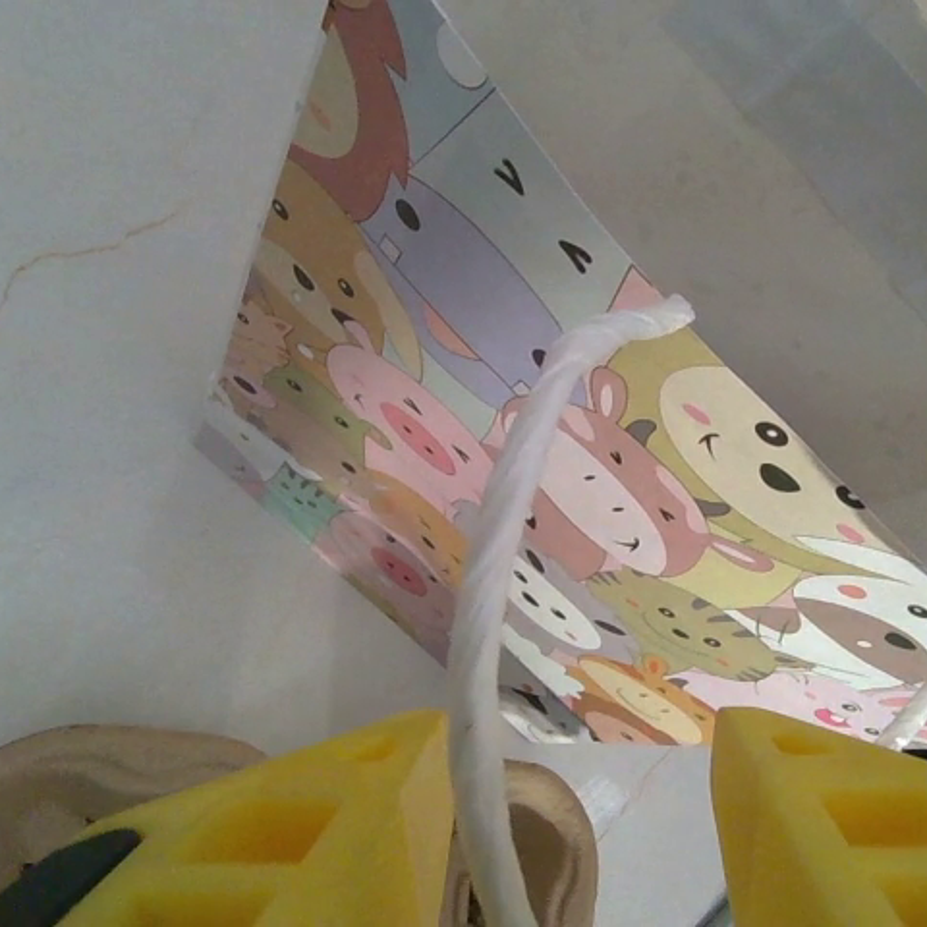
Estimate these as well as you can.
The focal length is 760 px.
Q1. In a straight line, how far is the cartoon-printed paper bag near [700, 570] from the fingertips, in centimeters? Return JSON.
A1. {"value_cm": 9.0}

